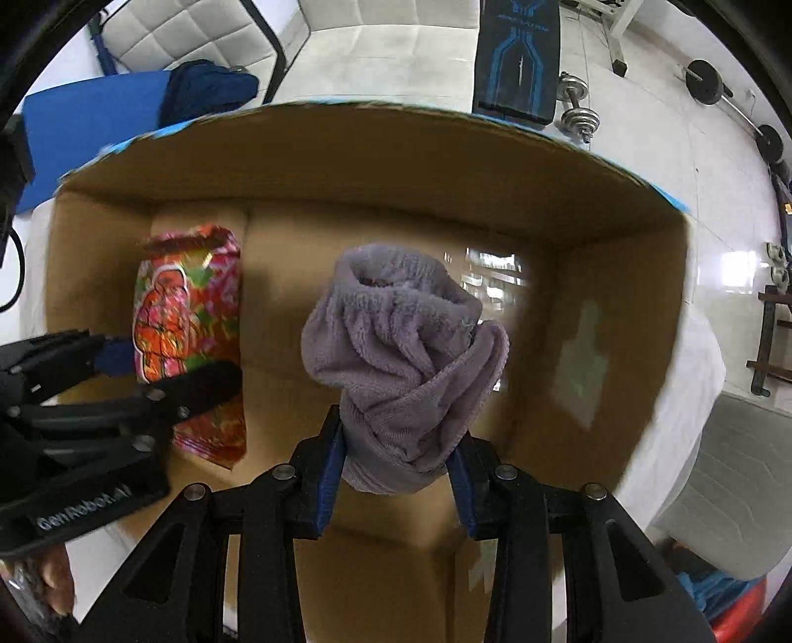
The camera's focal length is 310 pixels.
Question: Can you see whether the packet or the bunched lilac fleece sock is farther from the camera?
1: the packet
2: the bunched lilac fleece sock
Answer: 1

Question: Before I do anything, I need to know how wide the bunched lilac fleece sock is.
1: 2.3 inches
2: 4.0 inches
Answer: 1

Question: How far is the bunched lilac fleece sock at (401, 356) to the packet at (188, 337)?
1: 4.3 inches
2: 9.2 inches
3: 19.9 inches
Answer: 1

